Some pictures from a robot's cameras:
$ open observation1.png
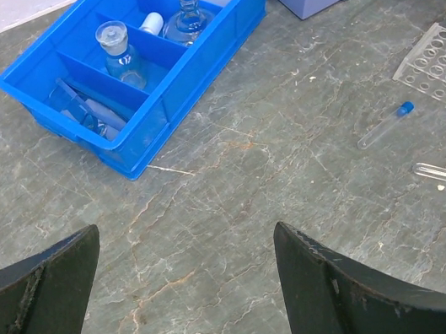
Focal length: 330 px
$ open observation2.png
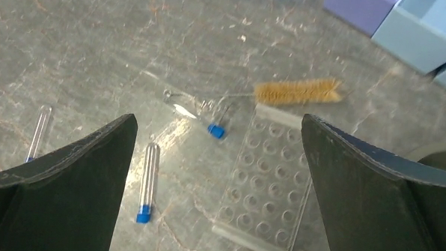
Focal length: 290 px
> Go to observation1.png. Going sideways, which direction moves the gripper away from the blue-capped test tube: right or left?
left
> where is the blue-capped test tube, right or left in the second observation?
left
